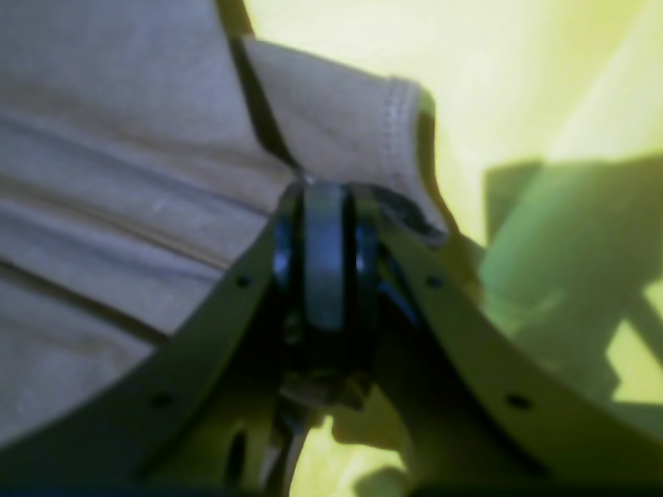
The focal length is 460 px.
Q1. I'd like the distance from the camera to the spot at pixel 538,68. In cm, please.
A1. 11.1 centimeters

Q2. I'd like the distance from the camera to the spot at pixel 540,65. In cm, please.
A2. 11.1 centimeters

Q3. I'd like the distance from the camera to the spot at pixel 373,36. In cm, please.
A3. 11.8 centimeters

Q4. I'd like the distance from the camera to the spot at pixel 406,67. In cm, please.
A4. 11.8 centimeters

Q5. I'd like the distance from the camera to the spot at pixel 585,77. In cm, please.
A5. 10.9 centimeters

Q6. I'd like the distance from the camera to the spot at pixel 469,420. In cm, please.
A6. 6.1 centimeters

